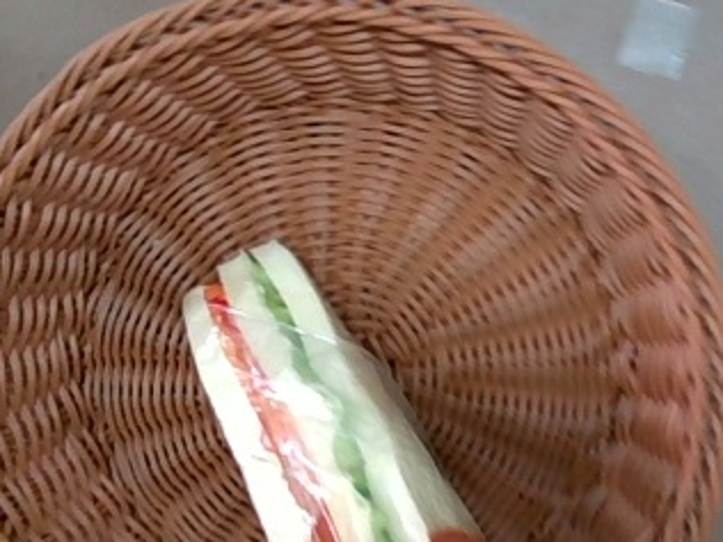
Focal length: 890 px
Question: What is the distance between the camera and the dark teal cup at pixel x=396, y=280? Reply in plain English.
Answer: This photo doesn't show any dark teal cup.

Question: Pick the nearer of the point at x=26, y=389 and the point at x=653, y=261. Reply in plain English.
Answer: Should be the point at x=653, y=261.

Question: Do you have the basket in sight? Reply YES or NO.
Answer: YES

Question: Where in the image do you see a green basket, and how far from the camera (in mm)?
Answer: I don't see the green basket anywhere in the frame.

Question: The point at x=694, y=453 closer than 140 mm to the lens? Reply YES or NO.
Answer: NO

